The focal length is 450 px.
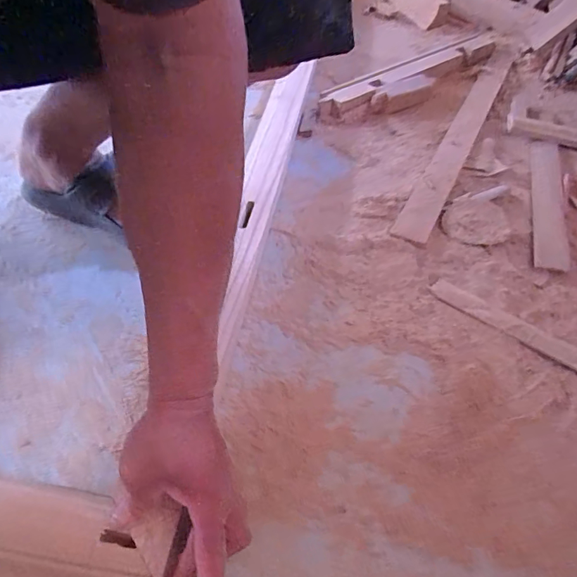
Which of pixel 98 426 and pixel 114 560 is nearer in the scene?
pixel 114 560

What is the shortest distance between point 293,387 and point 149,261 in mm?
231

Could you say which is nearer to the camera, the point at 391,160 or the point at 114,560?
the point at 114,560

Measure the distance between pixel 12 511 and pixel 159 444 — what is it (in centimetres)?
14.6

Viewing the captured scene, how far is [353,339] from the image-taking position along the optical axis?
0.541 metres

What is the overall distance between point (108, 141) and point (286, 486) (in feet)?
1.498

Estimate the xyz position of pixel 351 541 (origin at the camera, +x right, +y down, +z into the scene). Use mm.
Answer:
(57, 228, 375)

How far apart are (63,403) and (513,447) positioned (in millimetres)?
475

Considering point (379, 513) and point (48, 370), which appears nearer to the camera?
point (379, 513)

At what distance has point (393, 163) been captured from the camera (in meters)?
0.867

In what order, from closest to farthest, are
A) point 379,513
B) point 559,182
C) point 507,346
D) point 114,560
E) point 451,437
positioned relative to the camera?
point 114,560, point 379,513, point 451,437, point 507,346, point 559,182

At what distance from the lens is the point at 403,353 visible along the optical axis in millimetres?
538

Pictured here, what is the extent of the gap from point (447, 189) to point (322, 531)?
59.5cm

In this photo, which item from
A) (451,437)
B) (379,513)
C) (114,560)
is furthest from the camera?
(451,437)

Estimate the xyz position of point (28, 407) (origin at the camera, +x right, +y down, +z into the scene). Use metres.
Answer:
(-0.262, 0.121, 0.430)

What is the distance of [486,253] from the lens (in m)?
0.655

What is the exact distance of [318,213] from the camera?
2.315 feet

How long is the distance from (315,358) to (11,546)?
1.101 ft

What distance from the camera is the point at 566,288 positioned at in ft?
2.110

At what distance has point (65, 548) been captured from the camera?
312 millimetres

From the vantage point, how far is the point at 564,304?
62.3cm

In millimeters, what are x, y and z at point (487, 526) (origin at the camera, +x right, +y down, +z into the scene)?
(188, 225, 400)

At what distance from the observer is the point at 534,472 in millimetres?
456
